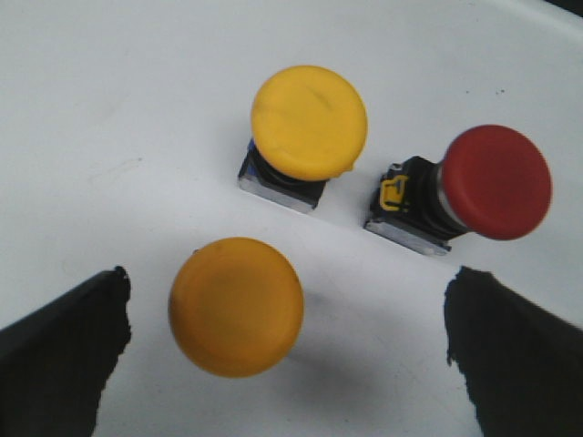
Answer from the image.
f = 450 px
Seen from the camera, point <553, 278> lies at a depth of 22.7 centimetres.
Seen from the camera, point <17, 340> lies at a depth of 7.6 centimetres.
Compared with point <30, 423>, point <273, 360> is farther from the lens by 5.9 centimetres.
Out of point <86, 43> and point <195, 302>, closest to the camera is point <195, 302>.
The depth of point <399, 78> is 23.6 centimetres.
